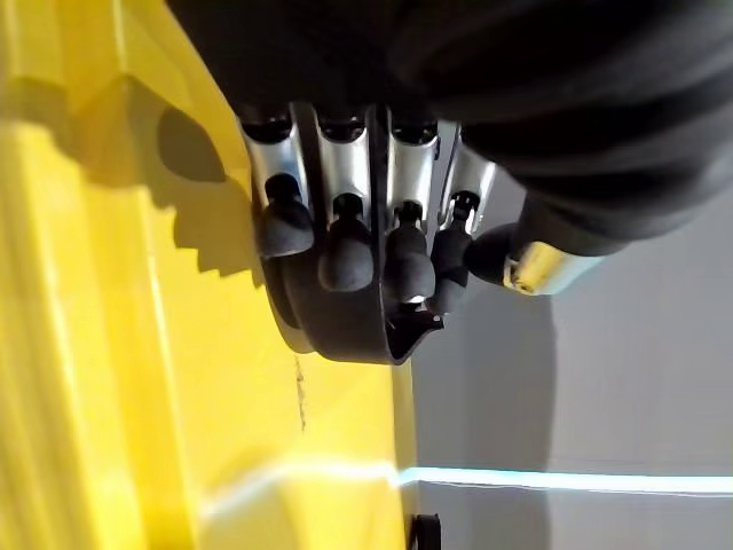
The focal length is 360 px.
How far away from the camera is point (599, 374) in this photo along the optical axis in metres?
0.788

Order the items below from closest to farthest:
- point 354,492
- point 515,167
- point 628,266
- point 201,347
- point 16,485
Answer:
point 515,167, point 16,485, point 201,347, point 354,492, point 628,266

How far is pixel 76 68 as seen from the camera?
92mm

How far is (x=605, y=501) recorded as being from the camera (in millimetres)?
825

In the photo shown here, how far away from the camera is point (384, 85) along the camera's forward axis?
0.065 metres

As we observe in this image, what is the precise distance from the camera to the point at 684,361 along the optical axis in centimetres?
75.5

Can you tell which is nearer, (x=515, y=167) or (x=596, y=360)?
(x=515, y=167)

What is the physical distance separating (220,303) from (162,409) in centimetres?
4.0

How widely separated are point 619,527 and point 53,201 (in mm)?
1128

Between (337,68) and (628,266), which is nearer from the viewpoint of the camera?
(337,68)

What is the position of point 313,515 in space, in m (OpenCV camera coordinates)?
(-0.032, 0.115, 0.188)

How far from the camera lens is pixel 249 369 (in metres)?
0.150

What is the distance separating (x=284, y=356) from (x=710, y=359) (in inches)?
37.01

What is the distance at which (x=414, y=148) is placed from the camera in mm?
103

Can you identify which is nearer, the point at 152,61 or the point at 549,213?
the point at 549,213

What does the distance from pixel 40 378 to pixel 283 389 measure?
0.097m

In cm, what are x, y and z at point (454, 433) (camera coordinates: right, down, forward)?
(19.0, 33.2, 86.2)

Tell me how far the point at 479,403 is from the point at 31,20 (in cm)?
88.6

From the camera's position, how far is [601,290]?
0.764m

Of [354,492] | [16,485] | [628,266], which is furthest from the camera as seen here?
[628,266]

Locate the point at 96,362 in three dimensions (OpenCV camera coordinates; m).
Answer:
(-0.075, 0.018, 0.097)

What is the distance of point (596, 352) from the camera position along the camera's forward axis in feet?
2.570

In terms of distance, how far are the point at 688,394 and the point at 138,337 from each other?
3.300ft
